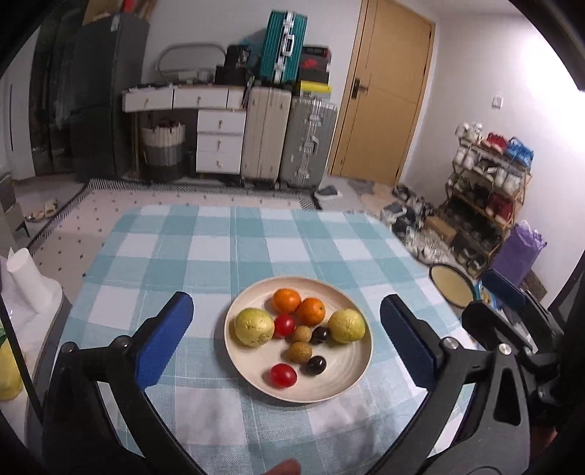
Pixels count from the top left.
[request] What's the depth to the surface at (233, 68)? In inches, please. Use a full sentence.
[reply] The distance from the camera to the surface at (233, 68) is 57.3 in.
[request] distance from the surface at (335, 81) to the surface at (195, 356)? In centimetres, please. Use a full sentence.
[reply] Measured in 3D, the distance from the surface at (335, 81) to the surface at (195, 356) is 257.6 cm.
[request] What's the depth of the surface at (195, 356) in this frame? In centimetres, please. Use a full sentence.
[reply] The z-distance from the camera to the surface at (195, 356) is 27.3 cm.
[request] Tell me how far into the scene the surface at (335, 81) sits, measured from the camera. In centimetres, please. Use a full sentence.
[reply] From the lens, the surface at (335, 81) is about 200.8 cm away.
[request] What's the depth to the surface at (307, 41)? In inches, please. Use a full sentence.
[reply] Measured from the camera, the surface at (307, 41) is 67.4 in away.
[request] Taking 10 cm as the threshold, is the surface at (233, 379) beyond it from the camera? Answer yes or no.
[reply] yes
